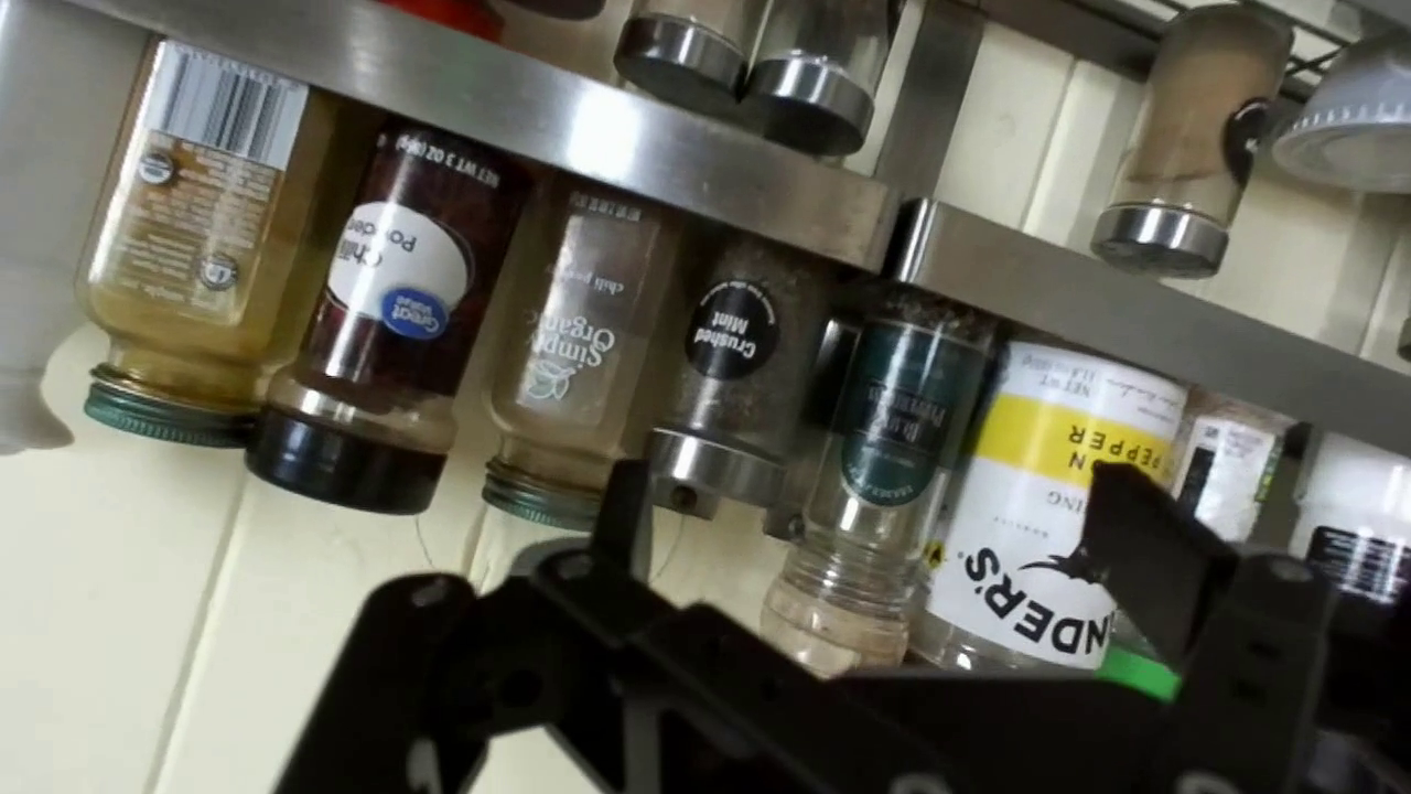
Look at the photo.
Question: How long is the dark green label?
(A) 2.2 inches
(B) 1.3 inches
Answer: A

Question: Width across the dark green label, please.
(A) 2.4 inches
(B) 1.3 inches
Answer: B

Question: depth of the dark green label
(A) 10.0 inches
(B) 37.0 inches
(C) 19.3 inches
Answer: A

